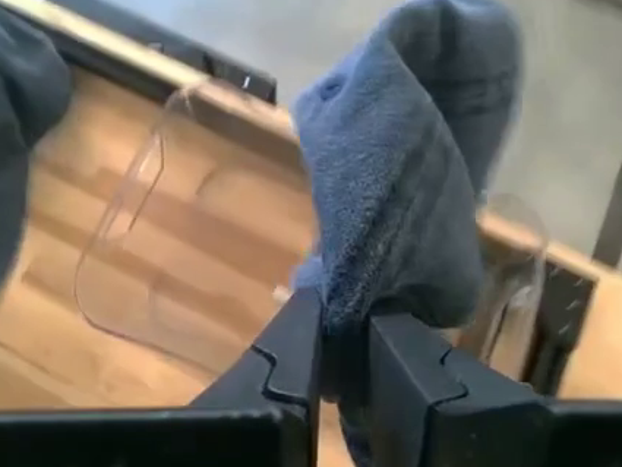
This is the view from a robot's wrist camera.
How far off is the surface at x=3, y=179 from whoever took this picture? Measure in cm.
37.1 cm

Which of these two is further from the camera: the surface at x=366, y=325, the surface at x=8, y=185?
the surface at x=8, y=185

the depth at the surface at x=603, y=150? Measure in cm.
125.1 cm

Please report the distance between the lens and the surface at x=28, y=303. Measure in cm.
36.0 cm

